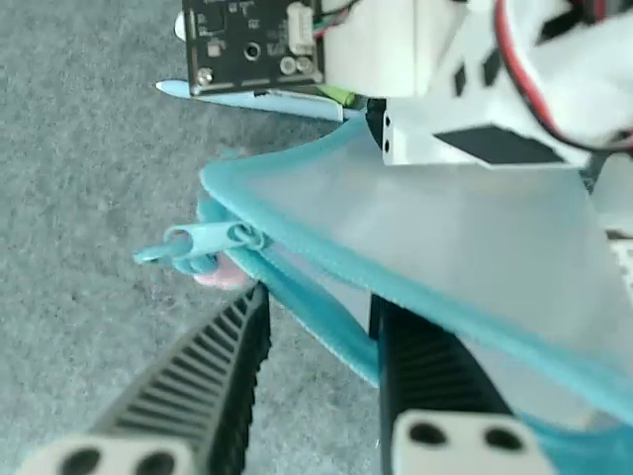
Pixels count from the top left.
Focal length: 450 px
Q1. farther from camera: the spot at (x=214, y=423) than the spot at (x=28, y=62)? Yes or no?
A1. No.

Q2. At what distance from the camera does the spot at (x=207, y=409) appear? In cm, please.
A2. 8.4

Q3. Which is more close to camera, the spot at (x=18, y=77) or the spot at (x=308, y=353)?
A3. spot at (x=308, y=353)

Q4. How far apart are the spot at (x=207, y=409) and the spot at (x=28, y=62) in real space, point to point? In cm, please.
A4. 36.9

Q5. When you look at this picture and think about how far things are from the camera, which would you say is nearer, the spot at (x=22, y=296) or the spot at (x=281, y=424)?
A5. spot at (x=281, y=424)

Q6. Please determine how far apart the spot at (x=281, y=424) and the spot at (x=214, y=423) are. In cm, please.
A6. 22.3

